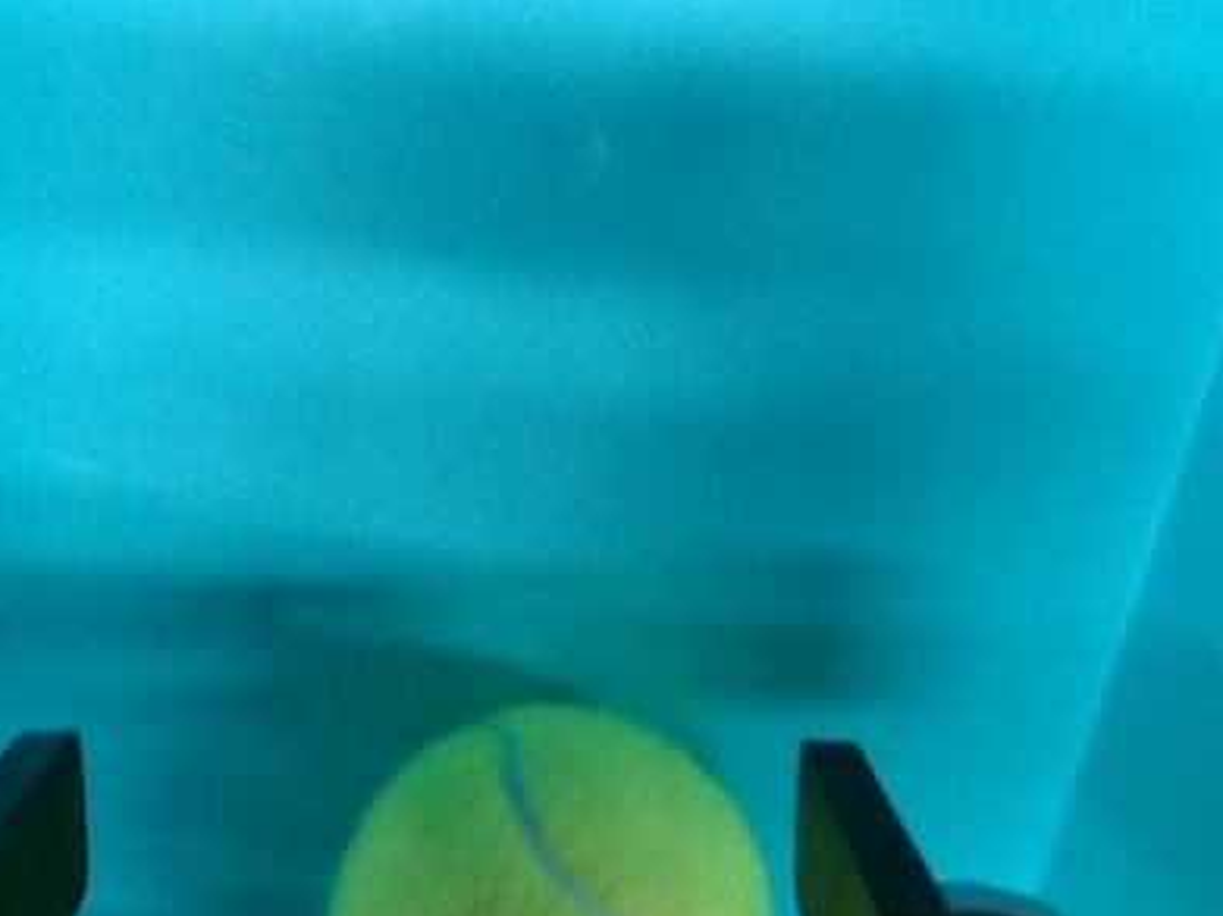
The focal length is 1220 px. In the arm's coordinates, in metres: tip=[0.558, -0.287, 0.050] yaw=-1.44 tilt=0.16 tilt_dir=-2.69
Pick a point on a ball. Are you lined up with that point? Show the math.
Ball: at (559, 905)
Going straight down, the gripper lands at: (452, 606)
Gap right in the picture ~ 0.015 m
Gap up in the picture ~ -0.024 m
Picture right, in the arm's axes = (cos(yaw), sin(yaw)) = (cos(-1.44), sin(-1.44)) = (0.130, -0.991)
Picture up, in the arm's axes = (-sin(yaw), cos(yaw)) = (0.991, 0.130)
Move = gap right * picture right + gap up * picture up = 0.015 * (0.130, -0.991) + (-0.024) * (0.991, 0.130) = (-0.022, -0.018) m
Target = tip + move = (0.558, -0.287) + (-0.022, -0.018) = (0.536, -0.305) m
Distance to move = sqrt((-0.022)**2 + (-0.018)**2) = 0.028 m
Lined up (within 0.02 m)? 0.028 >= 0.02, so no
